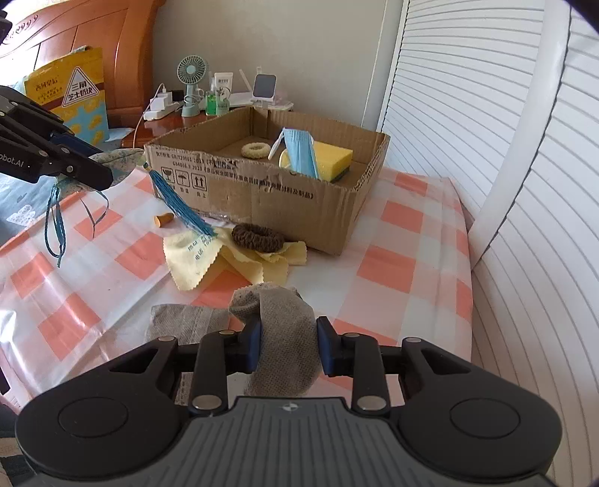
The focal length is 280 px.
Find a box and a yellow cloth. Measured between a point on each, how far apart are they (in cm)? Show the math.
Box: pixel (200, 161), depth ≈ 26.3 cm
Yellow cloth: pixel (190, 254), depth ≈ 23.4 cm
Gap across the image ≈ 9.5 cm
Depth gap = 26.3 − 23.4 = 2.9 cm
Straight-line distance = √(gap across the image² + depth gap²) = √(9.5² + 2.9²) = 9.9 cm
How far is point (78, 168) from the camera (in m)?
0.139
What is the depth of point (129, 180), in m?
0.364
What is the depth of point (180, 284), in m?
0.232
